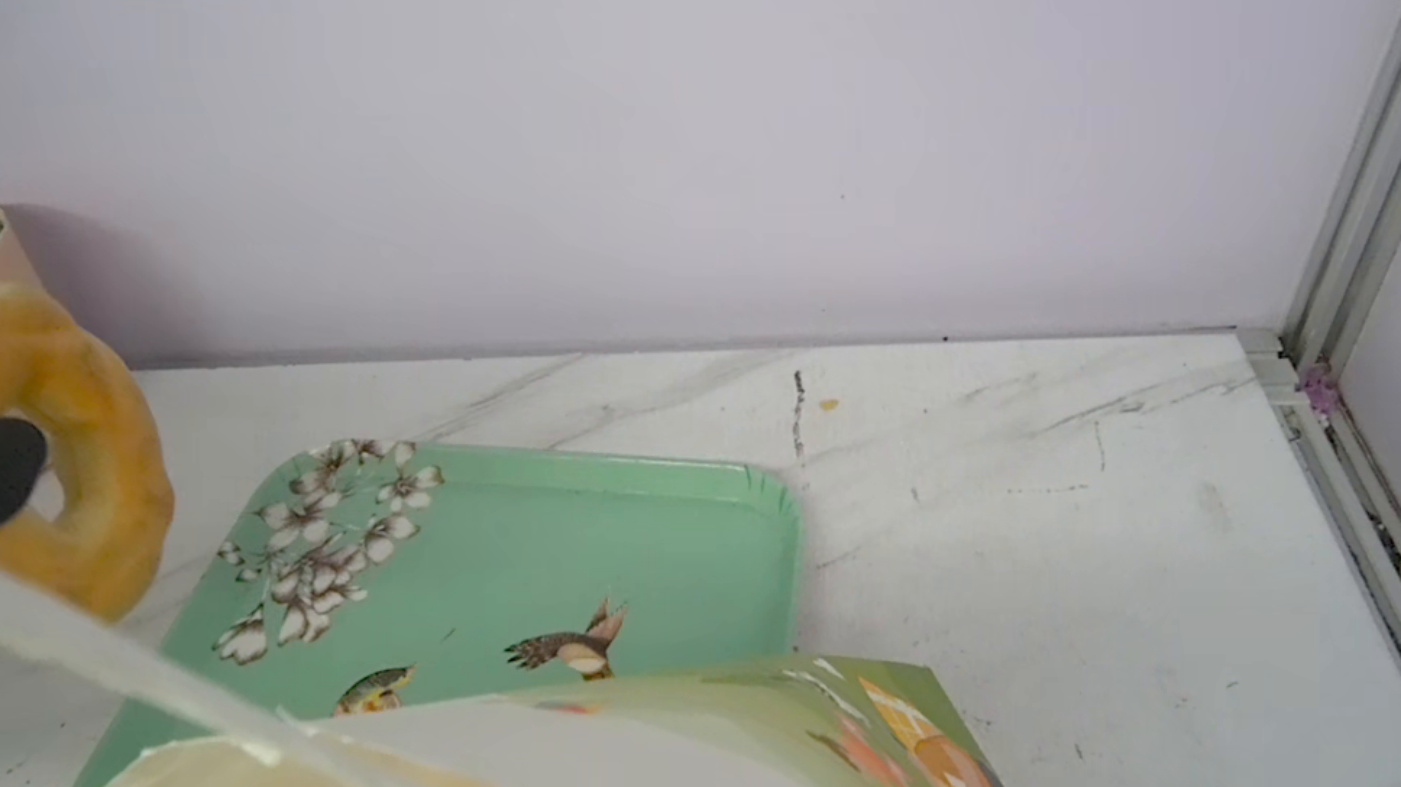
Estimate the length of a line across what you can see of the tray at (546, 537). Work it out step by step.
Actual size ~ 32.0 cm
Opposite edges: (191, 597), (799, 524)
Apparent size = sqrt((799 - 191)**2 + (597 - 524)**2) = 612 px
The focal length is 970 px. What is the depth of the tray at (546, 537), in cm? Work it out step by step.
Distance from the camera = focal length * actual size / apparent size = 970 * 32.0 / 612 = 50.7 cm
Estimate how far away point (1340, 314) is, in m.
0.606
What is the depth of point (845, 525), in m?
0.526
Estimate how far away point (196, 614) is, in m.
0.500
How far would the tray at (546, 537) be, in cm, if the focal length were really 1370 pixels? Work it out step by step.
Distance from the camera = focal length * actual size / apparent size = 1370 * 32.0 / 612 = 71.6 cm
